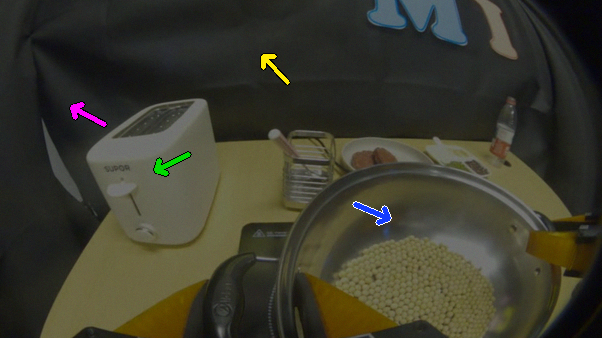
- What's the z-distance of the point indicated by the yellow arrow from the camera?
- Maybe 19.7 inches.
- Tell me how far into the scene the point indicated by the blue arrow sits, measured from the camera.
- Maybe 9.4 inches.
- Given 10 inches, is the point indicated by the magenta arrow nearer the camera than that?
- Nope.
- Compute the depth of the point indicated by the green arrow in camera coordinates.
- That's 8.4 inches.
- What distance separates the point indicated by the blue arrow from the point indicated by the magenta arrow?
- roughly 30.5 inches
